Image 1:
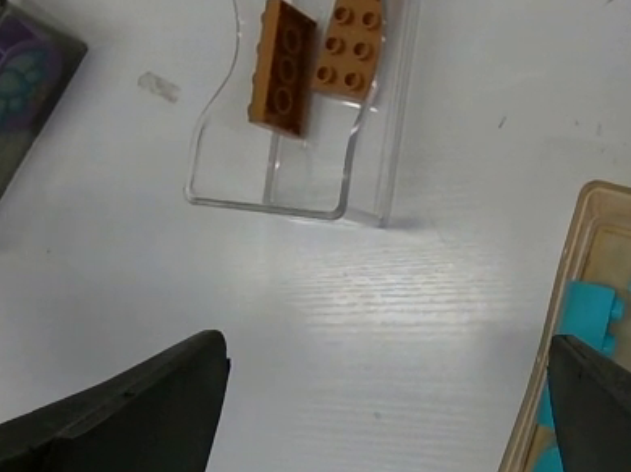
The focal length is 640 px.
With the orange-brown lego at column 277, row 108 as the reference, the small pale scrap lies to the left in the picture.
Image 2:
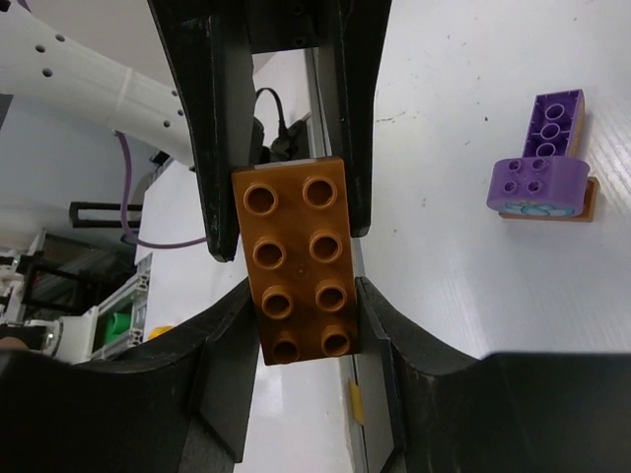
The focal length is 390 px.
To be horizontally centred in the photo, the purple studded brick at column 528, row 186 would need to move left.
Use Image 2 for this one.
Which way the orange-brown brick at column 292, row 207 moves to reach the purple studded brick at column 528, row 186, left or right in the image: right.
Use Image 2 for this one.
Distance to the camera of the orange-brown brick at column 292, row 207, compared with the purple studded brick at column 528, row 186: closer.
